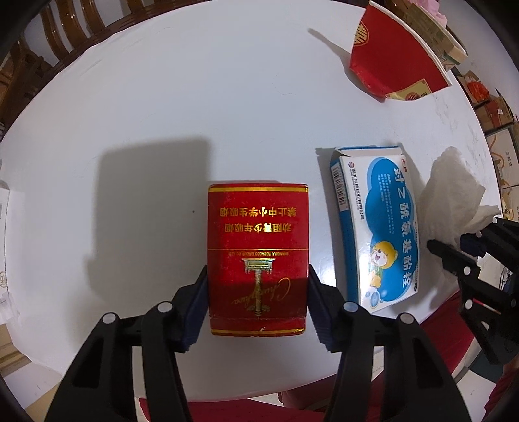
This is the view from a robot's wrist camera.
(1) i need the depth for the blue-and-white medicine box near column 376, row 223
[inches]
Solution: 4.6 inches from the camera.
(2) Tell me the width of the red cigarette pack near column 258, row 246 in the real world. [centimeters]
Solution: About 5.4 centimeters, judging by the image.
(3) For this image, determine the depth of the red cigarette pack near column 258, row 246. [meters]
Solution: Depth: 0.102 meters.
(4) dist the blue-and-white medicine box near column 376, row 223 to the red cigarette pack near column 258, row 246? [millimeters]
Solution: I'd say 81 millimeters.
